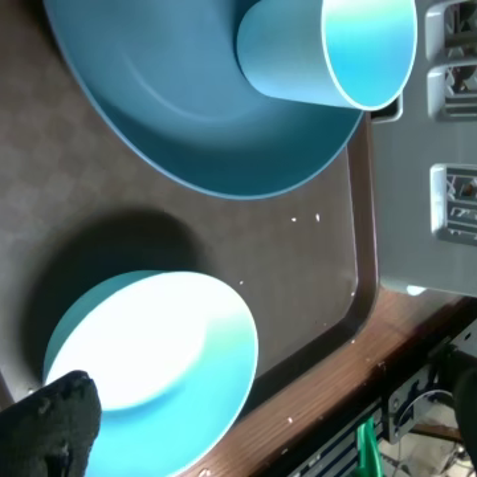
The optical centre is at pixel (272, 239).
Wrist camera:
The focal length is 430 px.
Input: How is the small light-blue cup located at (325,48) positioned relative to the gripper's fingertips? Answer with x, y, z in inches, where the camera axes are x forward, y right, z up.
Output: 4.0, 1.0, 4.8
